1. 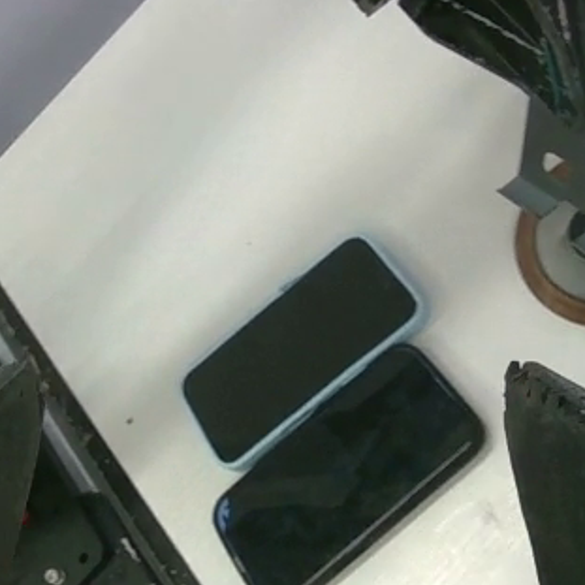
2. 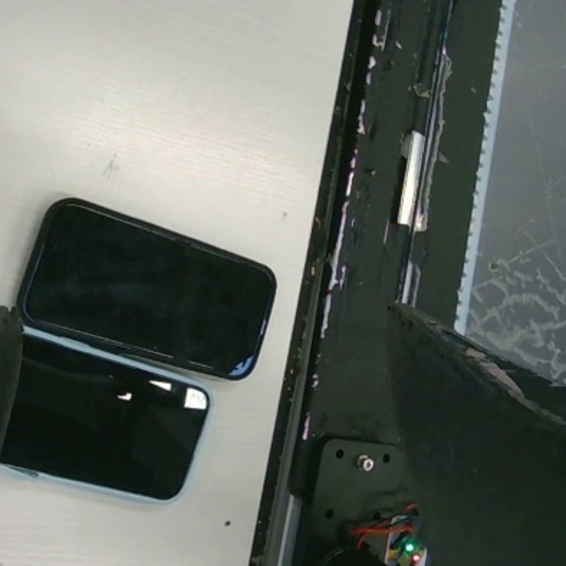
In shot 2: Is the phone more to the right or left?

Left

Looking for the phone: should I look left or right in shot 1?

Right

